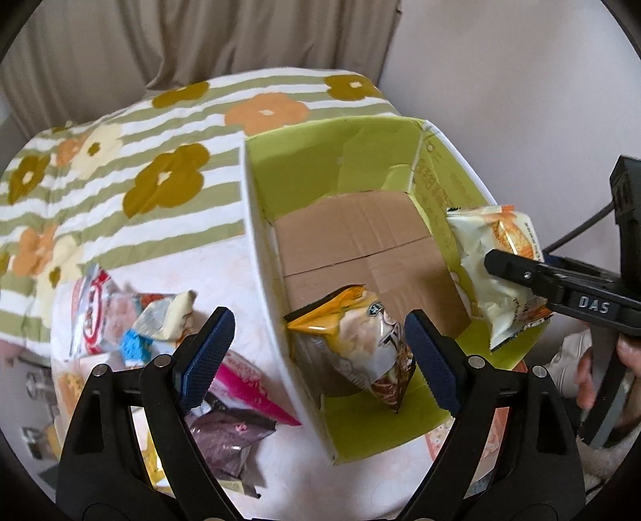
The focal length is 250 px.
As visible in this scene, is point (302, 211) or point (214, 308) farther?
point (302, 211)

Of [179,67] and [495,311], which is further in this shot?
[179,67]

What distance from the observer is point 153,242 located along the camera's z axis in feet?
1.580

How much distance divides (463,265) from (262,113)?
806 millimetres

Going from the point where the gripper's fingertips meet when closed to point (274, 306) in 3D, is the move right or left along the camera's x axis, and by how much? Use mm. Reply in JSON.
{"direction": "left", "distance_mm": 35}

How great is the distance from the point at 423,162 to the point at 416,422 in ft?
1.057

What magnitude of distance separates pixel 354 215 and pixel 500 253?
0.229 m

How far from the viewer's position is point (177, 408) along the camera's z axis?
0.056 metres

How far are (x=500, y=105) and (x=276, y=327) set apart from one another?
0.882m

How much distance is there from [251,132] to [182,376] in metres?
0.769

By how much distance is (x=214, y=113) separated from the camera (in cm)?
73.3

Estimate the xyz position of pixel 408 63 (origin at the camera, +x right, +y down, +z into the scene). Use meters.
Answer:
(0.409, -0.857, 0.861)

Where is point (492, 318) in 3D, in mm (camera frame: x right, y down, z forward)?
(127, 53, 145)

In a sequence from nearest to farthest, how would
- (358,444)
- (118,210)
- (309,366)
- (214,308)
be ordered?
(358,444)
(309,366)
(214,308)
(118,210)

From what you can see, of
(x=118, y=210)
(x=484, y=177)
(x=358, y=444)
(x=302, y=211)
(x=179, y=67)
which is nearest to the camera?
(x=358, y=444)

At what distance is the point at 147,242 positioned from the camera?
0.478m

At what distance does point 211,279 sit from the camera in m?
0.293

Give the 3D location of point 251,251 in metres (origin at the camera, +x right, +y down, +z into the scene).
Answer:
(-0.051, 0.004, 0.178)

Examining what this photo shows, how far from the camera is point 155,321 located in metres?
0.168

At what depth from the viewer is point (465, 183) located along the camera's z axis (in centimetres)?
25.7

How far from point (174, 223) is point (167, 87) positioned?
896 millimetres

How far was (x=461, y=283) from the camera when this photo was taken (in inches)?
11.66

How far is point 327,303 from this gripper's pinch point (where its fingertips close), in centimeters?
9.1

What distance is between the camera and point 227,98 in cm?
77.4

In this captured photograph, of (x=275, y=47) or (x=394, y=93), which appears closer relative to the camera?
(x=275, y=47)

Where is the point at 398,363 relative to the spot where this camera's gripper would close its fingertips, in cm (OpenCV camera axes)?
(6.4, 6.1, 4.9)

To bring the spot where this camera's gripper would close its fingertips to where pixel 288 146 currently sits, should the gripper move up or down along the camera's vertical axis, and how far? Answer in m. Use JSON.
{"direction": "up", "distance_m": 0.149}
